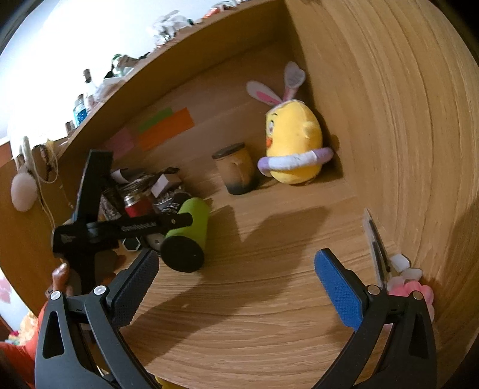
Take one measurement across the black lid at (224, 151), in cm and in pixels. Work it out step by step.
True span ≈ 8.7 cm
Edges: (212, 157), (244, 143)
Apparent span = sqrt((244 - 212)^2 + (157 - 143)^2) = 35 px
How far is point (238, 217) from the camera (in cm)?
36.8
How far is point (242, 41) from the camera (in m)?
0.30
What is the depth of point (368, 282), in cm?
12.9
